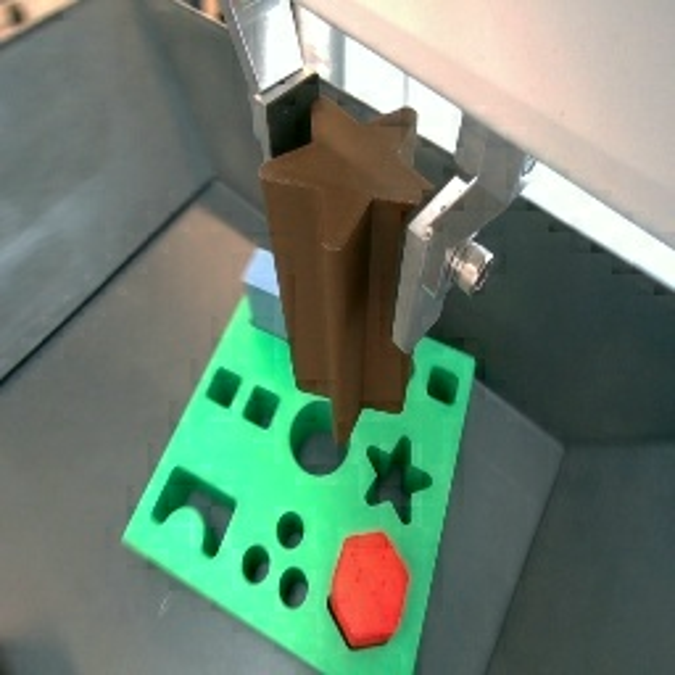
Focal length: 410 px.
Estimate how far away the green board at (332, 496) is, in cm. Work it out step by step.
Physical span ≈ 23.3 cm
Opposite edges: (161, 461), (440, 519)
Apparent span = √((440 - 161)² + (519 - 461)²) = 285 px
Distance from the camera = focal length · physical span / apparent span = 410 · 23.3 / 285 = 33.5 cm
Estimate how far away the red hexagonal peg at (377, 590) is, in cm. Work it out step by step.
Physical span ≈ 4.6 cm
Opposite edges: (330, 590), (404, 590)
Apparent span = 404 - 330 = 74 px
Distance from the camera = focal length · physical span / apparent span = 410 · 4.6 / 74 = 25.5 cm
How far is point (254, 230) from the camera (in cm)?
52.7
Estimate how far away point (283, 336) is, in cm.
39.2
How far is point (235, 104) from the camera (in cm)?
47.6
